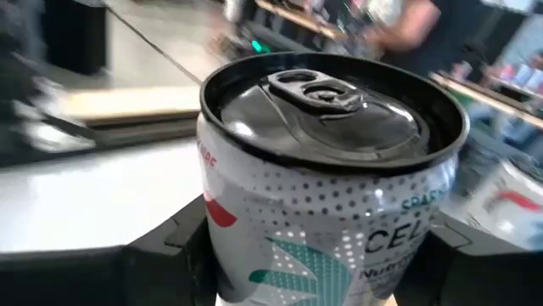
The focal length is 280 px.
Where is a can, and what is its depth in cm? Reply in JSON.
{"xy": [328, 166], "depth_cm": 5.1}
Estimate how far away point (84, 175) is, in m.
0.343
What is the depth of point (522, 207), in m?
0.211
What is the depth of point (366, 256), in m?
0.059
